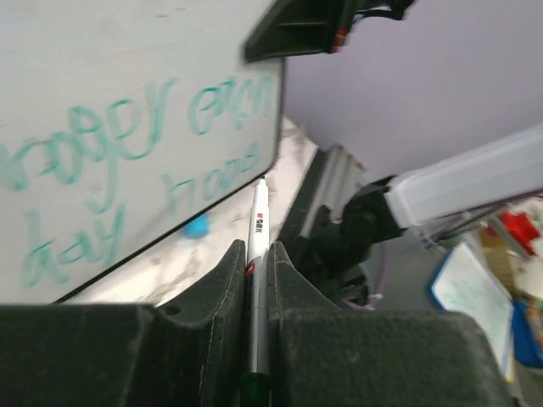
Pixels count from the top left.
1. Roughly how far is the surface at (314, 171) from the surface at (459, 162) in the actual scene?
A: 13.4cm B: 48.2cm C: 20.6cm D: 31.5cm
D: 31.5cm
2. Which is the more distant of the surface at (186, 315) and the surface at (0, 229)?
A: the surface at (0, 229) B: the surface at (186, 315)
A: the surface at (0, 229)
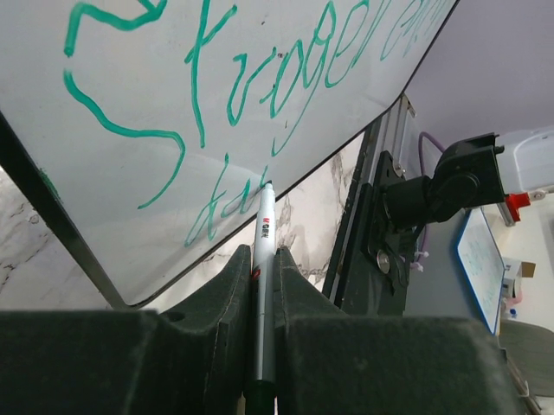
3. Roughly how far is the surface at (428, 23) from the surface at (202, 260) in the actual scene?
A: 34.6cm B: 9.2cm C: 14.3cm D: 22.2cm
D: 22.2cm
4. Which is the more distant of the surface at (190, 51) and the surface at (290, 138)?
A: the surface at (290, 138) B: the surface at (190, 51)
A: the surface at (290, 138)
